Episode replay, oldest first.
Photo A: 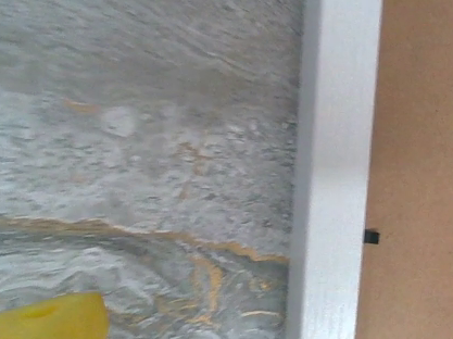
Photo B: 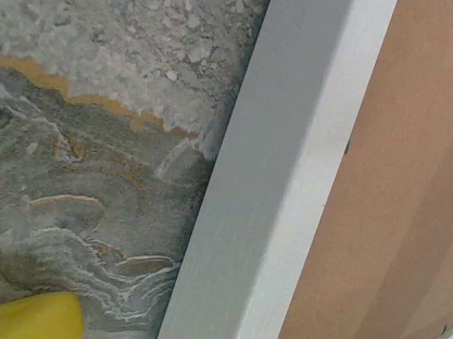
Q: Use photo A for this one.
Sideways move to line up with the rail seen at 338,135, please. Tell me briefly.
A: Probably 1.7 cm right.
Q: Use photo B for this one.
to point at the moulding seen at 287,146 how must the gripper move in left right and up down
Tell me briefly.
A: 0.0 cm right and 3.2 cm up, roughly.
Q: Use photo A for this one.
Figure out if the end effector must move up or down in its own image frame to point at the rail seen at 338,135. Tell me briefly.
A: Up, in the camera frame.
